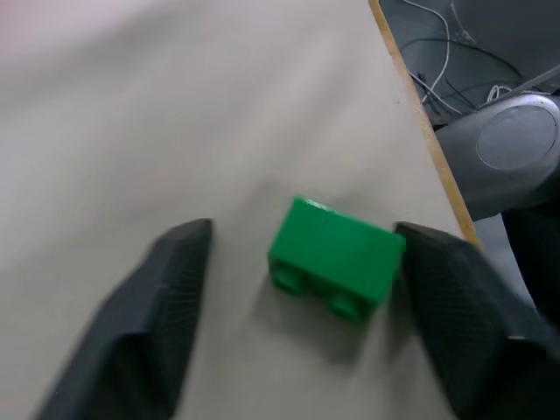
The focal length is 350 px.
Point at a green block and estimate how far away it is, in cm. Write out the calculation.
Pixel: (329, 254)
Opposite edges: (276, 236), (390, 284)
Apparent size = sqrt((390 - 276)**2 + (284 - 236)**2) = 124 px
Physical size ~ 2.9 cm
Distance = focal length * physical size / apparent size = 350 * 2.9 / 124 = 8.2 cm
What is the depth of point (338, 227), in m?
0.087
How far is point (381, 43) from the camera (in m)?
0.140
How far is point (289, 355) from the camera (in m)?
0.086
